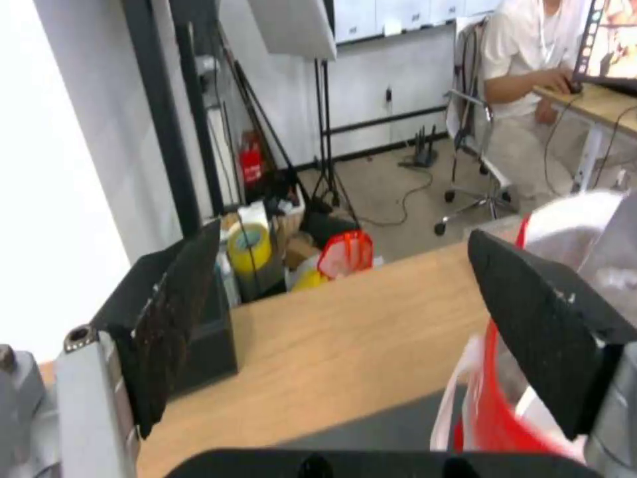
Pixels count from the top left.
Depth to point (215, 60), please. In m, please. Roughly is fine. Approximately 2.13 m.
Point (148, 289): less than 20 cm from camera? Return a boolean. True
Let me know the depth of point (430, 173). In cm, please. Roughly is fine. Approximately 288 cm.
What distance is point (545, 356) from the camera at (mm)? Approximately 90 mm.
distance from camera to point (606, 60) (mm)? Approximately 1058 mm.
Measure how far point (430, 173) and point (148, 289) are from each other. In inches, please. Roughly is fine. Approximately 119 in.
